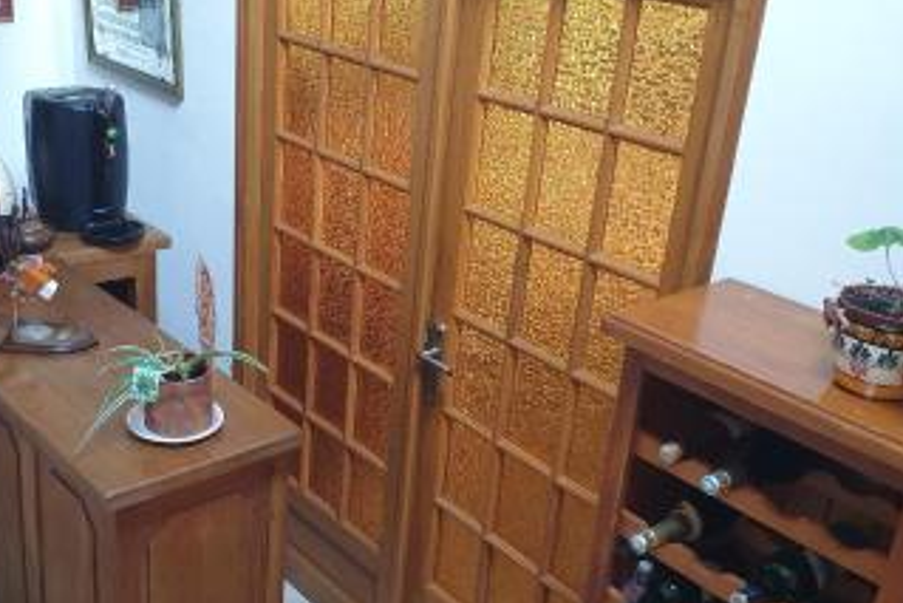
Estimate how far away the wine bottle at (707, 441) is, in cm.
176.1
